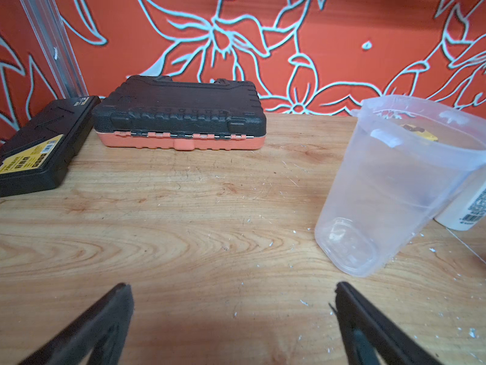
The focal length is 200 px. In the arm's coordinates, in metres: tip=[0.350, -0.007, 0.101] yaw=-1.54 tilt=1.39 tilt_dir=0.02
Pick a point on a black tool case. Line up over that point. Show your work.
Black tool case: pixel (26, 166)
Going straight down, the gripper lands at: (228, 354)
Error right in the image: about -0.247 m
Error up in the image: about 0.159 m
Image right, in the arm's axes = (cos(yaw), sin(yaw)) = (cos(-1.54), sin(-1.54)) = (0.031, -1.000)
Image up, in the arm's axes = (-sin(yaw), cos(yaw)) = (1.000, 0.031)
Move = error right * image right + error up * image up = -0.247 * (0.031, -1.000) + 0.159 * (1.000, 0.031) = (0.151, 0.252) m
Goal = tip + move = (0.350, -0.007) + (0.151, 0.252) = (0.501, 0.245) m
Distance to move = sqrt(0.151^2 + 0.252^2) = 0.294 m
Lined up already (within 0.02 m)? 0.294 >= 0.02, so no
